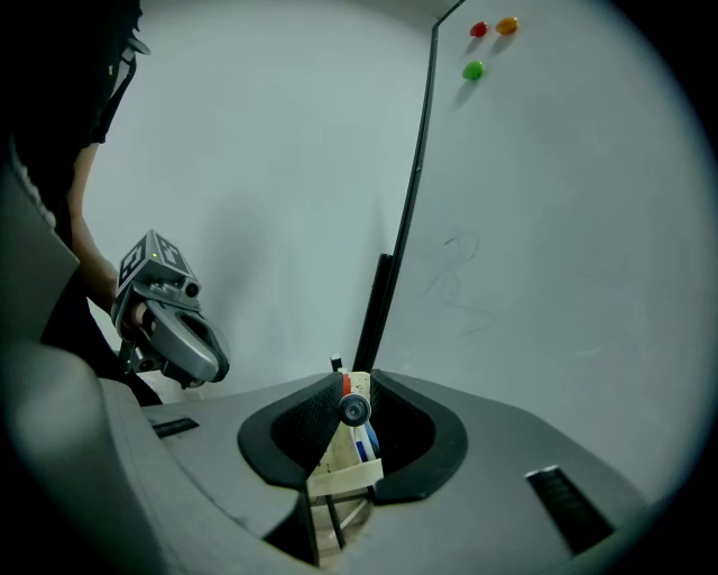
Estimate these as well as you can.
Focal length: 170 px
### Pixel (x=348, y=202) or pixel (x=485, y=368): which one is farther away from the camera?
pixel (x=348, y=202)

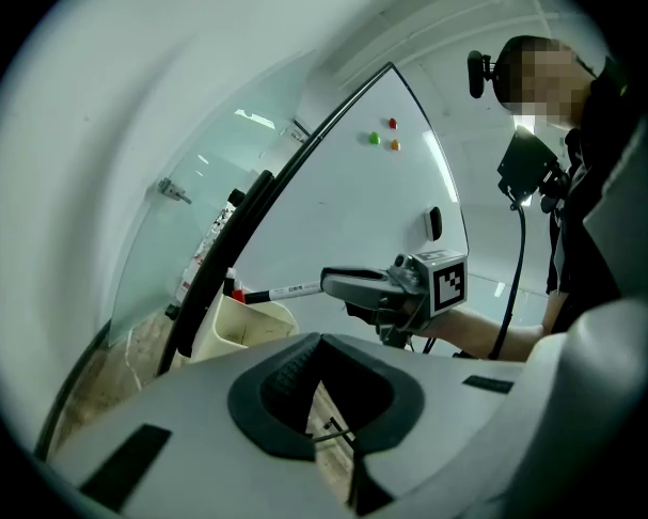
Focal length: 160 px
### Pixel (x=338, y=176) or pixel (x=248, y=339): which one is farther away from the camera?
pixel (x=338, y=176)

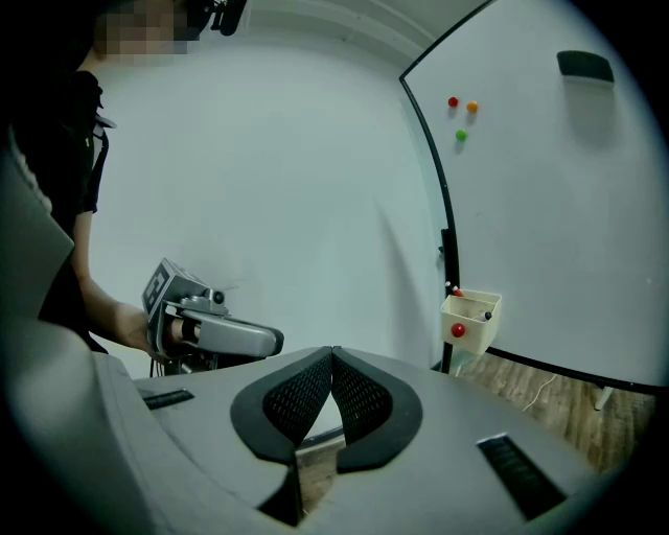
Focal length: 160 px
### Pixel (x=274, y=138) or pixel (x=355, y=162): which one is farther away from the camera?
pixel (x=355, y=162)

